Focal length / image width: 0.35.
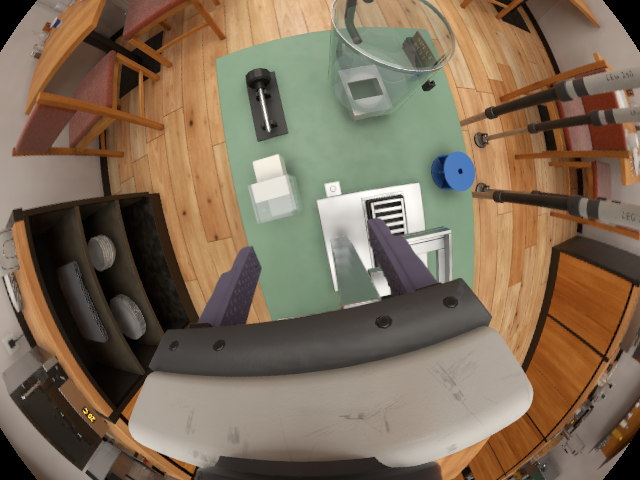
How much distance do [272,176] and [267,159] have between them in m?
0.03

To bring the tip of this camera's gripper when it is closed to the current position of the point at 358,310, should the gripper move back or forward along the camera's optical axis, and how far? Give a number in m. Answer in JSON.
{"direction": "back", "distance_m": 0.090}

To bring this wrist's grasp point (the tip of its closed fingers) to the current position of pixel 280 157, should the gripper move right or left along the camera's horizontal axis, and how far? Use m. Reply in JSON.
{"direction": "left", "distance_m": 0.049}

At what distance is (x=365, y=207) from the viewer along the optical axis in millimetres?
340

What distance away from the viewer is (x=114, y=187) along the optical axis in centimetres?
107.3

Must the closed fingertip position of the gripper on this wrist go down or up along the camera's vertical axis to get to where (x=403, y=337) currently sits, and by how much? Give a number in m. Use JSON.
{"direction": "down", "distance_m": 0.021}

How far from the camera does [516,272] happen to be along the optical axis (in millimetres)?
1189

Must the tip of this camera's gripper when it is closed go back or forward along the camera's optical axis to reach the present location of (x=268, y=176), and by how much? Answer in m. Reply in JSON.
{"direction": "forward", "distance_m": 0.136}

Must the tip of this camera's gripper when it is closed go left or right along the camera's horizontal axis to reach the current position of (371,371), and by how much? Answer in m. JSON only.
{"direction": "right", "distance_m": 0.018}

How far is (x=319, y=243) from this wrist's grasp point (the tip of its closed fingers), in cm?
21.5

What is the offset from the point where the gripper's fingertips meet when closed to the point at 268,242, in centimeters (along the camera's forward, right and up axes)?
(21.6, -8.1, -0.1)

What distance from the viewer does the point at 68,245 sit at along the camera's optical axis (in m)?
0.53

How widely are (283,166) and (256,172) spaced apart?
0.04 m

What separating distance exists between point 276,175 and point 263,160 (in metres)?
0.03

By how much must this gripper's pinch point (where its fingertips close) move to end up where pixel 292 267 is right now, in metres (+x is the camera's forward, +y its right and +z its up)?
(0.225, -0.041, -0.043)

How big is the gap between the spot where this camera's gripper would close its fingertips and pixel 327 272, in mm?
233

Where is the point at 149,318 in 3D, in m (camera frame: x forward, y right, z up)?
(0.876, -0.887, -0.409)

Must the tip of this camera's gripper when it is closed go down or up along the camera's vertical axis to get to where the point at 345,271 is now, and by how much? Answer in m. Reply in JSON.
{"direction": "down", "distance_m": 0.026}

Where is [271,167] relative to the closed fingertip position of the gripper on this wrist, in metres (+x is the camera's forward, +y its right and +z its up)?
(0.133, -0.060, 0.101)

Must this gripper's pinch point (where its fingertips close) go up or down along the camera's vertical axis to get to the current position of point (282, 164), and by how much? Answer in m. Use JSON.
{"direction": "up", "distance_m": 0.109}
